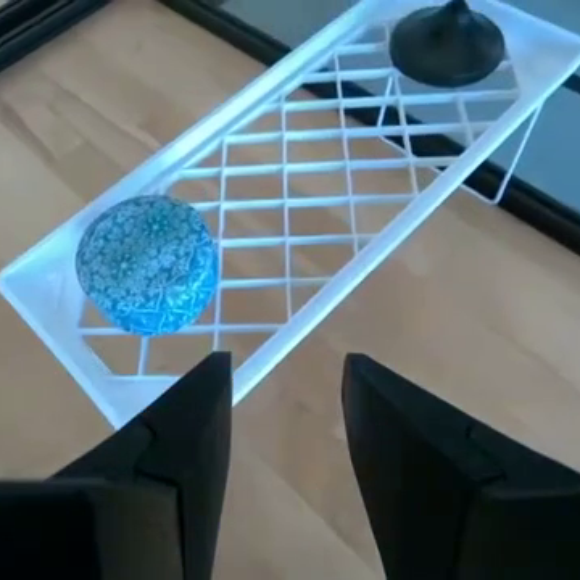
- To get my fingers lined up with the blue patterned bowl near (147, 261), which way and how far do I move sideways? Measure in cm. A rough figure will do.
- Left: 5 cm
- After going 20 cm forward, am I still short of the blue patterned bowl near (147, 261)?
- No
